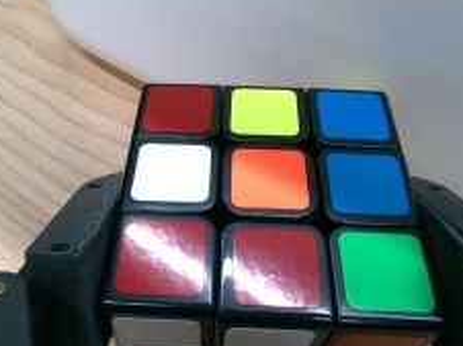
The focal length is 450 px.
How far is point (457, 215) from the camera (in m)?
0.080
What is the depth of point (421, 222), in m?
0.085
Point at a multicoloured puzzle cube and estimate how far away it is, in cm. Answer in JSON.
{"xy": [269, 304], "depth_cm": 7.4}
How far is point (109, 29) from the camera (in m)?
0.159
